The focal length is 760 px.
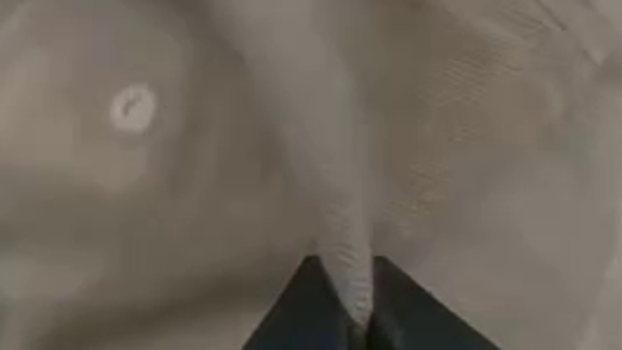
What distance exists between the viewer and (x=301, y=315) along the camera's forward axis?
83 millimetres

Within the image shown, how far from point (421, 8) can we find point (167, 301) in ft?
0.21

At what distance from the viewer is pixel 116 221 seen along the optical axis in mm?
127

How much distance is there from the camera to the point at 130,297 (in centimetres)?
12.8

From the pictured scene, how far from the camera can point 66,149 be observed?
0.13 m

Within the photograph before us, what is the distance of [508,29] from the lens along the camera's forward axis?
0.13 m

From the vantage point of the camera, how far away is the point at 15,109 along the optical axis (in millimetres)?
132

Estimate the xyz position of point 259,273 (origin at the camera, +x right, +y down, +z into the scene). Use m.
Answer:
(-0.009, 0.016, 0.123)

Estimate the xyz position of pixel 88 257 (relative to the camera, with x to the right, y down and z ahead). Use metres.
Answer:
(-0.038, 0.014, 0.128)

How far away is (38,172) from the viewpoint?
12.9 centimetres

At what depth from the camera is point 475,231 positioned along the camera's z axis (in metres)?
0.13

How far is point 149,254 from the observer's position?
12.7cm

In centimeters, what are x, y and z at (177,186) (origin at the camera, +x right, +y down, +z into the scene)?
(-2.2, 0.2, 12.6)
